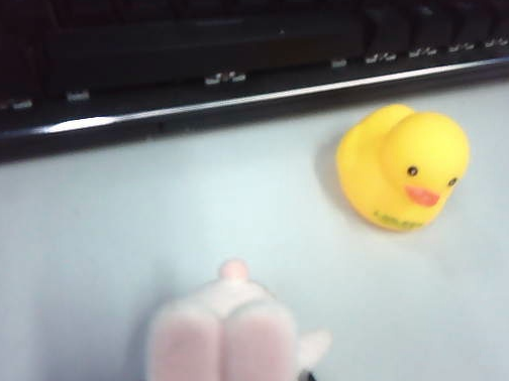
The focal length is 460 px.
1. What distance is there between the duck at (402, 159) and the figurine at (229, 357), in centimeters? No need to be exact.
About 9 cm.
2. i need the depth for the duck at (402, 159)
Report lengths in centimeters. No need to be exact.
About 15 cm.
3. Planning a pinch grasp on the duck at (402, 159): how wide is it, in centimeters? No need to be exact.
About 4 cm.
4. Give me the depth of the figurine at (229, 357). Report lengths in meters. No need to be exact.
About 0.08 m.
